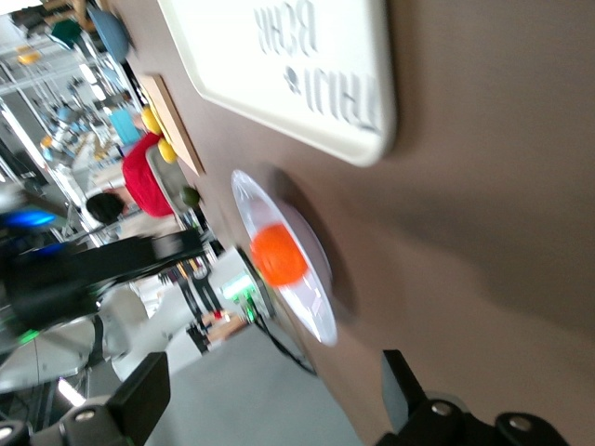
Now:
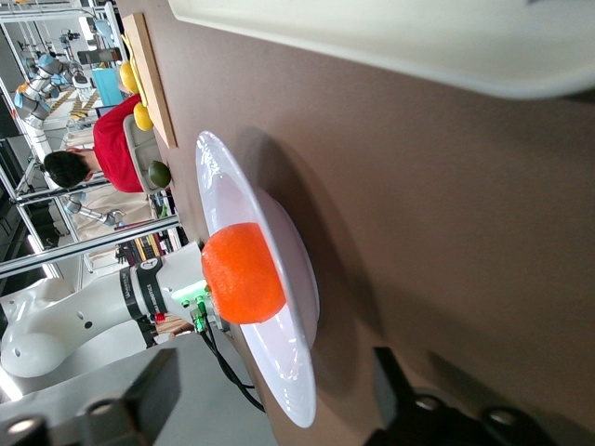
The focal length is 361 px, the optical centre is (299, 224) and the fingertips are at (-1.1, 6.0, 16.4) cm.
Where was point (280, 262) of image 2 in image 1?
[300, 243]
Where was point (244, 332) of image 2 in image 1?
[286, 298]
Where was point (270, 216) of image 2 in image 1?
[288, 216]
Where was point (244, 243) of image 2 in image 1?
[275, 235]
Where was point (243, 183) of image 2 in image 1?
[268, 201]
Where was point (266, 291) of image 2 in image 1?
[293, 260]
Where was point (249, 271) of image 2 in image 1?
[282, 250]
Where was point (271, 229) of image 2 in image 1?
[290, 224]
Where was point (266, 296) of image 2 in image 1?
[294, 263]
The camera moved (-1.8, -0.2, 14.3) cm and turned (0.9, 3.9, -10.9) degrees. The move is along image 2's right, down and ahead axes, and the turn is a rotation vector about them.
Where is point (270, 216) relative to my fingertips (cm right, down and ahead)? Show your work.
In image 1: (288, 216)
Lens distortion: small
Corrected for the turn = (288, 216) rotated by (-0.9, -3.9, 10.9) degrees = (265, 217)
Parallax in x = 265 − 270 = -5 px, too small to triangulate
Depth ≈ 19.6 cm
Right of the camera = (x − centre x) × depth / focal length = (270 − 299) × 19.6 / 361 = -1.6 cm
Down from the camera = (y − centre y) × depth / focal length = (216 − 224) × 19.6 / 361 = -0.4 cm
Offset = (right, down, depth) − fingertips = (-1.6, -0.4, 19.6) − (-1.1, 6.0, 16.4) = (-0.5, -6.4, 3.2) cm
Is that point where the fingertips would close? no
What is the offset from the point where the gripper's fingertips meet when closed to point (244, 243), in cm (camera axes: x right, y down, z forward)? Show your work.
In image 1: (275, 235)
Lens distortion: small
Corrected for the turn = (275, 235) rotated by (-0.9, -3.9, 10.9) degrees = (248, 234)
Parallax in y = 234 − 243 = -9 px, too small to triangulate
Depth ≈ 23.1 cm
Right of the camera = (x − centre x) × depth / focal length = (244 − 299) × 23.1 / 361 = -3.5 cm
Down from the camera = (y − centre y) × depth / focal length = (243 − 224) × 23.1 / 361 = 1.2 cm
Offset = (right, down, depth) − fingertips = (-3.5, 1.2, 23.1) − (-1.1, 6.0, 16.4) = (-2.4, -4.8, 6.7) cm
Is that point where the fingertips would close? no
